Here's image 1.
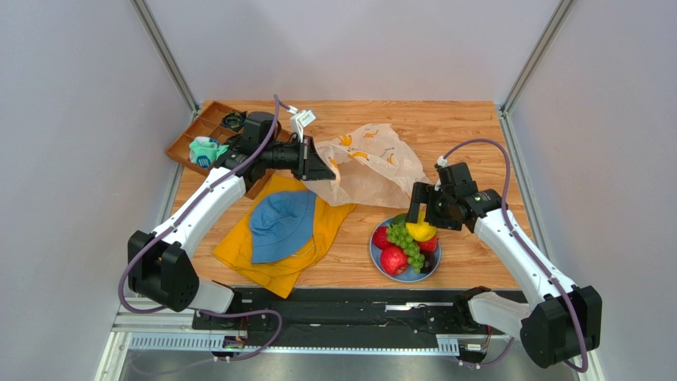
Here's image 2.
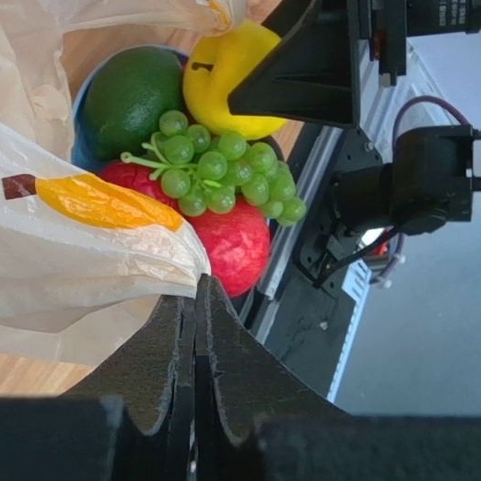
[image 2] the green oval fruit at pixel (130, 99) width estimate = 56mm.
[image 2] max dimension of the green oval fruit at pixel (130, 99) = 89mm.
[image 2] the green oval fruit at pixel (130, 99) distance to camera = 388mm.
